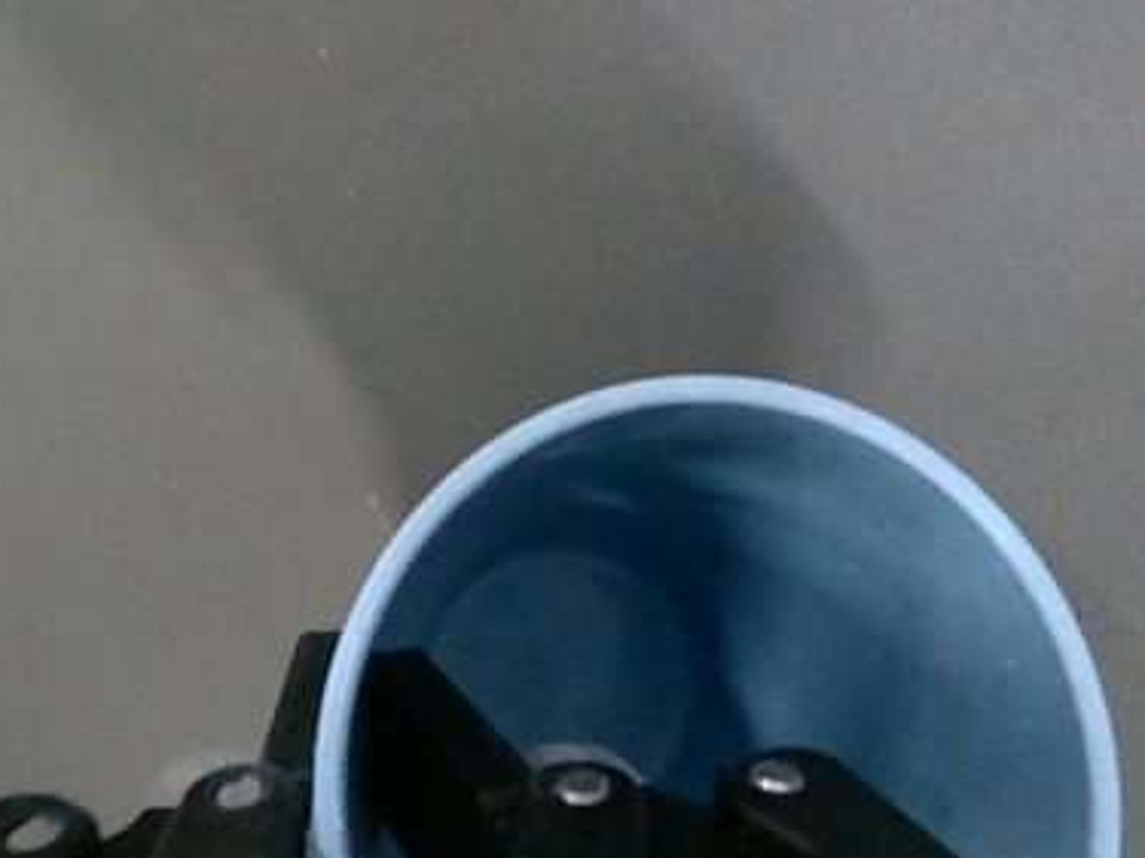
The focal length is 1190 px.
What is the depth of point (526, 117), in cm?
20.4
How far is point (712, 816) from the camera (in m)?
0.111
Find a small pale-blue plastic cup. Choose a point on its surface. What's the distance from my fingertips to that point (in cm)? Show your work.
Where the fingertips would meet: pixel (381, 753), depth ≈ 16.4 cm
Small pale-blue plastic cup: pixel (685, 575), depth ≈ 19.9 cm
Ahead = object depth - fingertip depth = 19.9 - 16.4 = 3.5 cm
Right of the fingertips ≈ 4.9 cm
Down from the fingertips ≈ -1.7 cm
Straight-line distance = √(ahead² + right² + down²) = √(3.5² + 4.9² + (-1.7)²) = 6.3 cm
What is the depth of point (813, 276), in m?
0.189
